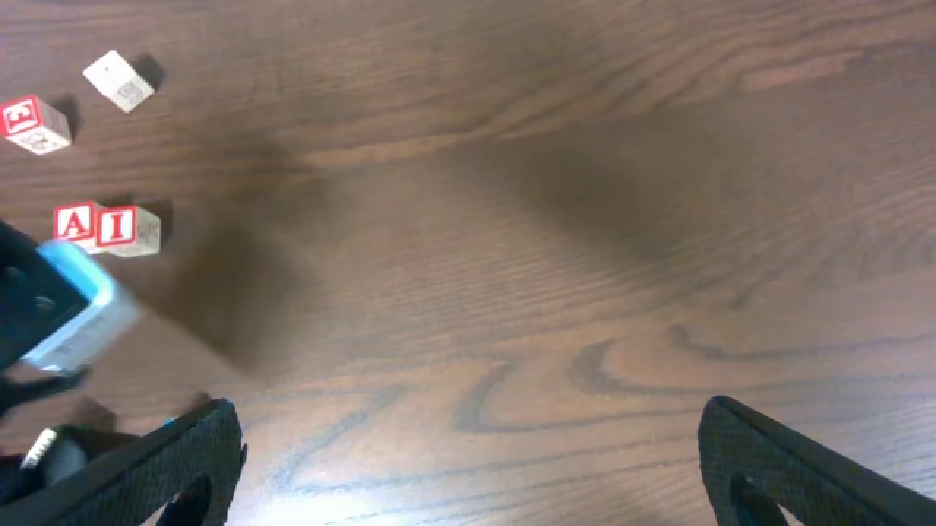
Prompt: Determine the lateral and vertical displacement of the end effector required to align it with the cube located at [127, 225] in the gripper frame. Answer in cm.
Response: left by 25 centimetres, down by 5 centimetres

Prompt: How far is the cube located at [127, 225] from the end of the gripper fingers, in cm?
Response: 36 centimetres

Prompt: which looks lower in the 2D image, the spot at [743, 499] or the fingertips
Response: the spot at [743, 499]

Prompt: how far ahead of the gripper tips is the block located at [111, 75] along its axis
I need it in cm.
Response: 34 centimetres

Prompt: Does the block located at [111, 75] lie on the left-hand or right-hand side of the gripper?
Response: left

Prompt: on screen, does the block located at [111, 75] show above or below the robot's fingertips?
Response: above

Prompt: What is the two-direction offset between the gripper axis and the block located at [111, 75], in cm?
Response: left by 29 centimetres, up by 5 centimetres

